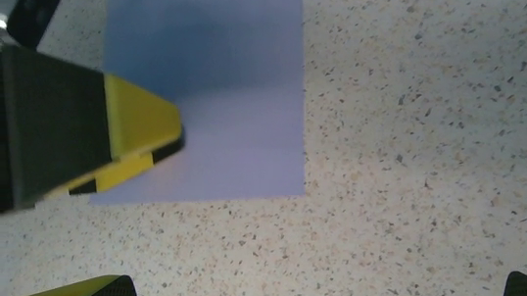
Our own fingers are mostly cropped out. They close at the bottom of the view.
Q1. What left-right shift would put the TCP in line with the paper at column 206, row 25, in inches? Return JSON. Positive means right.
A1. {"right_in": -3.3}

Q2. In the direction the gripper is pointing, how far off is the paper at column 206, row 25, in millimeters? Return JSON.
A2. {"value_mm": 226}

